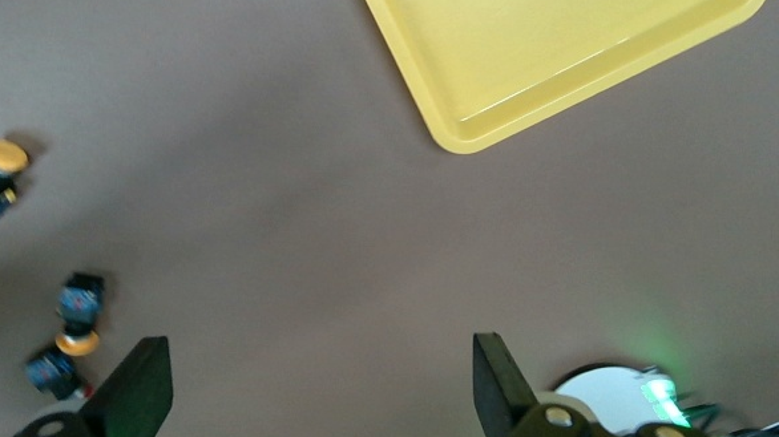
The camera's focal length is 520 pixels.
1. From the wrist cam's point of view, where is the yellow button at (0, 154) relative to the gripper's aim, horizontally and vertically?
12.4 inches to the left; 1.0 inches up
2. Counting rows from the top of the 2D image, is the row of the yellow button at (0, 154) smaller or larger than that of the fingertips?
smaller
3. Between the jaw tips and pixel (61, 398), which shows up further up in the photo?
the jaw tips
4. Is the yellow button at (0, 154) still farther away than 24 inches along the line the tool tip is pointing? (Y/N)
N
